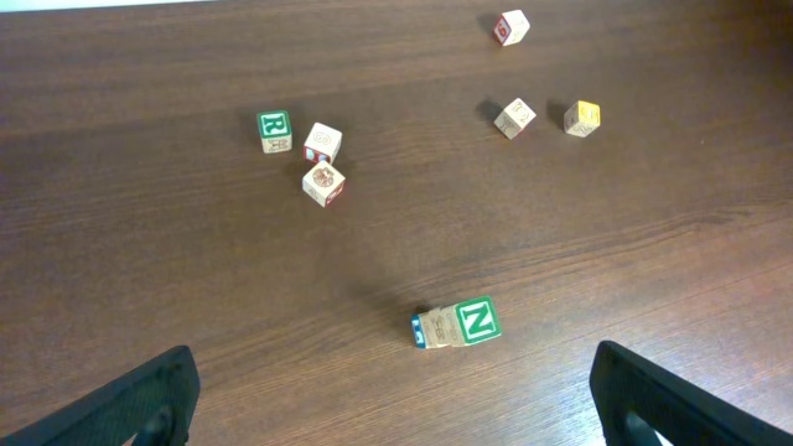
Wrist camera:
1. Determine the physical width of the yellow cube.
4.3 centimeters
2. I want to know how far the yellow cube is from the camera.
49.5 centimeters
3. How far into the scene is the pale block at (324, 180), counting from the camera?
39.5 centimeters
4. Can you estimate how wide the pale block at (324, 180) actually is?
3.5 centimeters
